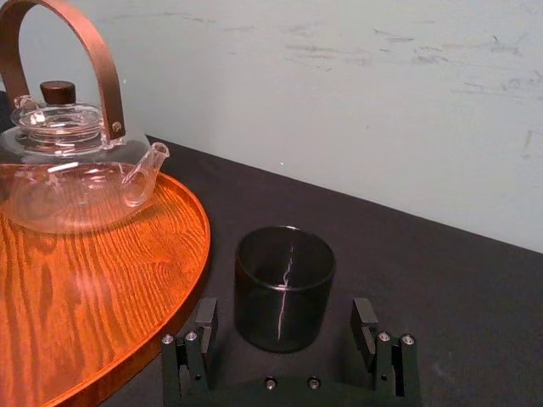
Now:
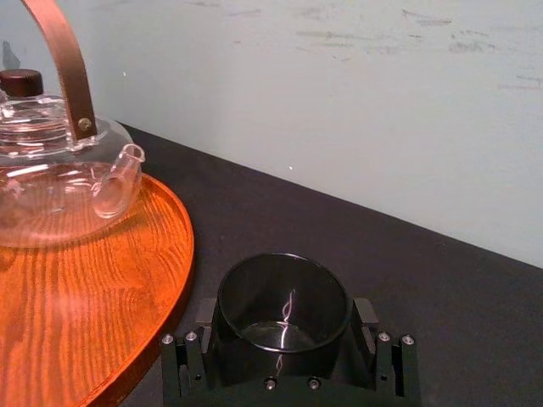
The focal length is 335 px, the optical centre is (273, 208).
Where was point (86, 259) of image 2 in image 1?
[118, 241]
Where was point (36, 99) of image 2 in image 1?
[70, 106]
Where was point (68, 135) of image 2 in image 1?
[102, 136]
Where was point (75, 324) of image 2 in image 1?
[121, 290]
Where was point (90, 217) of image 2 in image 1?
[120, 205]
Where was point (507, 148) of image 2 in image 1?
[461, 141]
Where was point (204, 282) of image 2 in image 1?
[220, 256]
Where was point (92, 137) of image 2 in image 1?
[120, 138]
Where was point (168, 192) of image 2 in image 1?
[180, 185]
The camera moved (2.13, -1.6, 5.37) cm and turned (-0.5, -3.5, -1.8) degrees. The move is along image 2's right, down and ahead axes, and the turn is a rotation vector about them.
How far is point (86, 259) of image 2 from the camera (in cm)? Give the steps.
Same point in image 1: (118, 241)
Lens distortion: small
Corrected for the turn = (118, 241) rotated by (0.5, 3.5, 1.8) degrees = (141, 233)
Shift in x = 141 - 86 = 55 px
Pixels from centre = 141 - 273 = -132 px
Depth = (focal length * move right - pixels from centre * move ahead) / shift = (335 * 2.13 - (-132) * 5.37) / 55 = (713.55 - (-708.84)) / 55 = 1422.39 / 55 = 25.9 cm
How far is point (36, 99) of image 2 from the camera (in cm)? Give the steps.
Same point in image 1: (70, 106)
Lens distortion: small
Corrected for the turn = (70, 106) rotated by (0.5, 3.5, 1.8) degrees = (100, 100)
Shift in x = 100 - 36 = 64 px
Pixels from centre = 100 - 273 = -173 px
Depth = (focal length * move right - pixels from centre * move ahead) / shift = (335 * 2.13 - (-173) * 5.37) / 64 = (713.55 - (-929.01)) / 64 = 1642.56 / 64 = 25.7 cm
